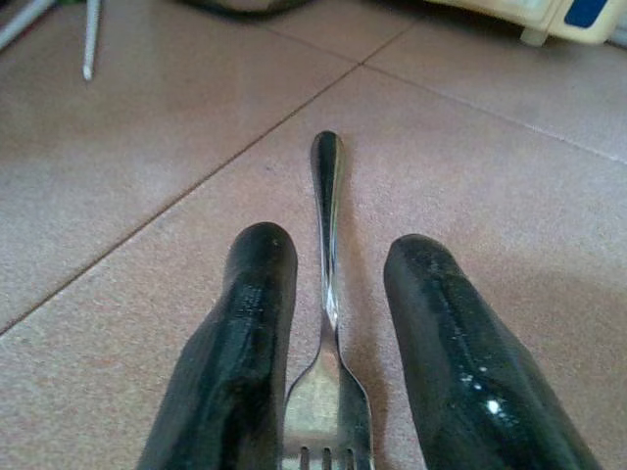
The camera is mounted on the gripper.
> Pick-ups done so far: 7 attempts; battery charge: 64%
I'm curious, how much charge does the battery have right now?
The battery charge is at 64%.
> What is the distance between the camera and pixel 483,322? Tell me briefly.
The scene depth at pixel 483,322 is 6.5 centimetres.
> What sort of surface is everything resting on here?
Pinkish-beige speckled tiles
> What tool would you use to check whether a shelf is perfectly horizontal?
A spirit level
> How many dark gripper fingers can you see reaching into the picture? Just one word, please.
Two
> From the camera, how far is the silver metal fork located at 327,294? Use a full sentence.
Seen from the camera, the silver metal fork located at 327,294 lies at a depth of 13.8 centimetres.
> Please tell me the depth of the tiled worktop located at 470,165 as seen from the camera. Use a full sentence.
From the lens, the tiled worktop located at 470,165 is about 19.8 centimetres away.
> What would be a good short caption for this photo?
Gripper poised over a metal fork
